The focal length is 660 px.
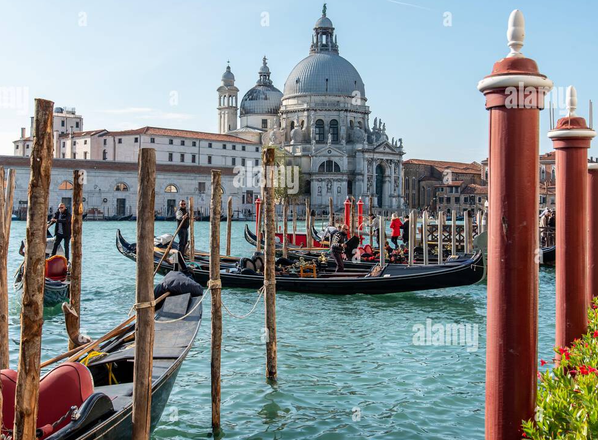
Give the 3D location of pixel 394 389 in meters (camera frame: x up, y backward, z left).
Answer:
(-1.47, -5.87, -0.83)

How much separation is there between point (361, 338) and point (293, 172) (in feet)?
124

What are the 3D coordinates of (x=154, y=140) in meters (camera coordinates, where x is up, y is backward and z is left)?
(5.71, -47.24, 10.37)

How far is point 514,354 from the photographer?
2.37 m

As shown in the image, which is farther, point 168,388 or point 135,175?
point 135,175

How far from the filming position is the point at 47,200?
10.9 feet

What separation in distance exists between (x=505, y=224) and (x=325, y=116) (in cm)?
4984

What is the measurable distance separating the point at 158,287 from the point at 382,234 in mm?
6863

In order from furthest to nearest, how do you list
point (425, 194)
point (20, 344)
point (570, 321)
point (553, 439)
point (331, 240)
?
point (425, 194)
point (331, 240)
point (570, 321)
point (20, 344)
point (553, 439)

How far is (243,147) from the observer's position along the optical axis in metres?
53.1

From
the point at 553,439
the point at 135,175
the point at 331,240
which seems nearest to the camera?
the point at 553,439

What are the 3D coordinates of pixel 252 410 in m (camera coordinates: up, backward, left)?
(-1.49, -5.20, 0.36)

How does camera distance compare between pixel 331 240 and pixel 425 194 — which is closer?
pixel 331 240

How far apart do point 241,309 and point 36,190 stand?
289 inches

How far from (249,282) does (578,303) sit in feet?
27.3

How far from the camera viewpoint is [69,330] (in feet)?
17.3

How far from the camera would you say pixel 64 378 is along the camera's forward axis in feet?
11.5

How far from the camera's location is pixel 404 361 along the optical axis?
6.92m

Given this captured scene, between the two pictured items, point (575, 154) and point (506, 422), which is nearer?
point (506, 422)

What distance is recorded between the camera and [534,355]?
242 centimetres

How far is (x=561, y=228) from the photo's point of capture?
370 centimetres

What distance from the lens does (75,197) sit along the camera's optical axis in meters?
5.93

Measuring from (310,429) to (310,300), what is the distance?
20.1 ft
